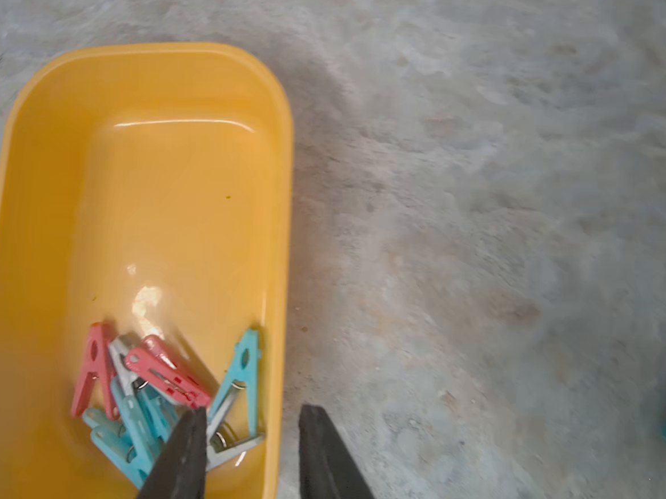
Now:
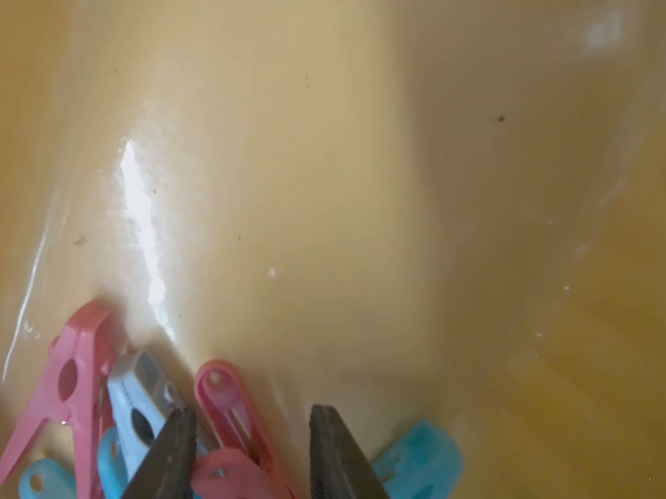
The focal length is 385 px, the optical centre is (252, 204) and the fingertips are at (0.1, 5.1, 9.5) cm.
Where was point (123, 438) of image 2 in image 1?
[118, 370]
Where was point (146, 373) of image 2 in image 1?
[126, 342]
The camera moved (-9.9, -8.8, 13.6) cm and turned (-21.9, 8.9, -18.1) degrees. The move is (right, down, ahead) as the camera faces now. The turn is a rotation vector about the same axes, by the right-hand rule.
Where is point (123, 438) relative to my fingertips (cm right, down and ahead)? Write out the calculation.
Same point in image 1: (118, 370)
Lens distortion: small
Corrected for the turn = (118, 370) rotated by (21.9, -8.9, 18.1) degrees = (35, 163)
Disparity in y = 163 - 438 = -275 px
Pixels from centre = 163 - 204 = -41 px
Depth = (focal length * move down - pixels from centre * move ahead) / disparity = (385 * (-8.8) - (-41) * 13.6) / (-275) = (-3388 - (-557.6)) / (-275) = -2830.4 / (-275) = 10.3 cm
Right of the camera ≈ -3.4 cm
Down from the camera ≈ 5.8 cm
From the fingertips = (right, down, depth) - fingertips = (-3.4, 5.8, 10.3) - (0.1, 5.1, 9.5) = (-3.5, 0.7, 0.8) cm
Is that point where the fingertips would close? maybe
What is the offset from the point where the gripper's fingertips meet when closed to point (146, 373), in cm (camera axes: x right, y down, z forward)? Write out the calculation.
Same point in image 1: (126, 342)
Lens distortion: small
Corrected for the turn = (126, 342) rotated by (21.9, -8.9, 18.1) degrees = (48, 139)
Disparity in y = 139 - 373 = -234 px
Pixels from centre = 139 - 204 = -65 px
Depth = (focal length * move down - pixels from centre * move ahead) / disparity = (385 * (-8.8) - (-65) * 13.6) / (-234) = (-3388 - (-884)) / (-234) = -2504 / (-234) = 10.7 cm
Right of the camera ≈ -2.9 cm
Down from the camera ≈ 4.4 cm
From the fingertips = (right, down, depth) - fingertips = (-2.9, 4.4, 10.7) - (0.1, 5.1, 9.5) = (-3.0, -0.7, 1.2) cm
Is that point where the fingertips would close? maybe
